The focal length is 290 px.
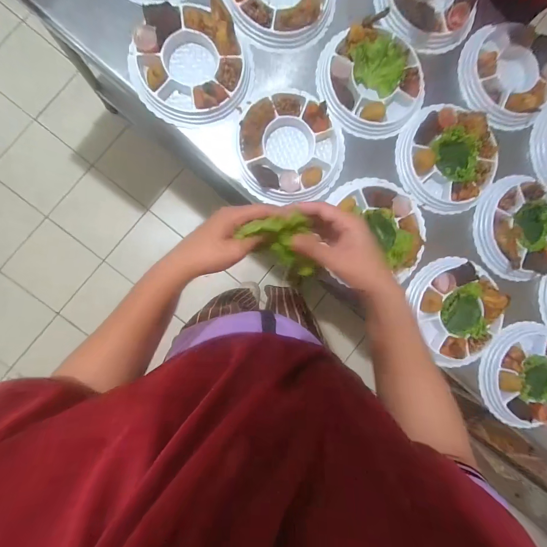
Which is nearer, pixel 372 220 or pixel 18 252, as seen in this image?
pixel 372 220

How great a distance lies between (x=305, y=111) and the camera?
563 mm

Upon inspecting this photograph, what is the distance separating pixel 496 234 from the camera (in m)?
0.607

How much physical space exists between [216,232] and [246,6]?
53.2cm

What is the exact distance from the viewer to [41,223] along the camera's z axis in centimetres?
131.5

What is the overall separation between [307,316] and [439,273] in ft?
0.971

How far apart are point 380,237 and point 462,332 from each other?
0.868 feet

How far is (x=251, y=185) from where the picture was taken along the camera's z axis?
55.5 centimetres

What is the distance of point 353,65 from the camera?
1.854ft

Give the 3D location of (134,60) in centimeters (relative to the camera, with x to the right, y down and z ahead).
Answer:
(-25.7, -39.3, 53.0)

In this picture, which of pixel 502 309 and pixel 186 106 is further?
pixel 502 309

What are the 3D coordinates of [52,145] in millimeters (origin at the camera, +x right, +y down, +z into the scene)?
(-968, -563, 1261)

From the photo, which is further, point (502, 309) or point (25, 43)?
point (25, 43)

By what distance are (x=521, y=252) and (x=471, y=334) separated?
0.209 meters

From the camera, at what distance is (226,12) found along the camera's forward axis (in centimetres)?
51.9

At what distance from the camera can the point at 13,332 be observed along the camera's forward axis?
1443mm

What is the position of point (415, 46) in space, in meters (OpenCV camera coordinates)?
(0.294, -0.469, 0.593)

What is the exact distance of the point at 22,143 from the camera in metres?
1.249

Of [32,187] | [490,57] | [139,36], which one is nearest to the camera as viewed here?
[139,36]

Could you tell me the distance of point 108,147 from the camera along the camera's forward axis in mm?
1255

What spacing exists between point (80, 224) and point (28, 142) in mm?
396

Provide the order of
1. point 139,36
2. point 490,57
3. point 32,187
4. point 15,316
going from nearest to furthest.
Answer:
point 139,36, point 490,57, point 32,187, point 15,316

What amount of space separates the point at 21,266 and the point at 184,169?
88.8 cm
